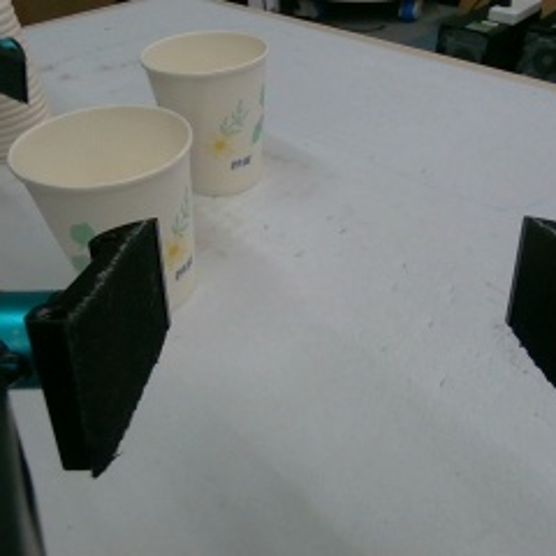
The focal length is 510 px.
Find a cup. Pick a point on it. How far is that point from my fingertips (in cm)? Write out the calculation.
Where the fingertips would meet: pixel (338, 306), depth ≈ 11.2 cm
Cup: pixel (225, 75), depth ≈ 26.3 cm
Forward = object depth − fingertip depth = 26.3 − 11.2 = 15.1 cm
Right of the fingertips ≈ -4.7 cm
Down from the fingertips ≈ -11.2 cm
Straight-line distance = √(forward² + right² + down²) = √(15.1² + (-4.7)² + (-11.2)²) = 19.4 cm
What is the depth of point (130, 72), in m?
0.48
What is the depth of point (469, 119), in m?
0.39
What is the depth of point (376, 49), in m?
0.52
